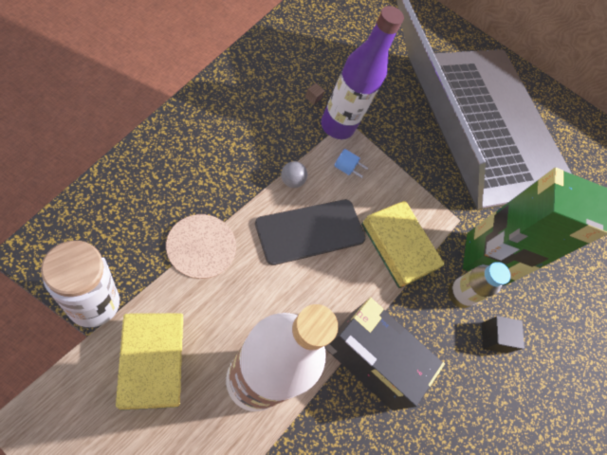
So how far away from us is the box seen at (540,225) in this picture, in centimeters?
59.7
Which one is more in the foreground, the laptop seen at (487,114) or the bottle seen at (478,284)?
bottle
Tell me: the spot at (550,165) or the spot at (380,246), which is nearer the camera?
spot at (380,246)
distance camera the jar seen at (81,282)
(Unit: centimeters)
47.1
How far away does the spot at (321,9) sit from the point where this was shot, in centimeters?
91.6
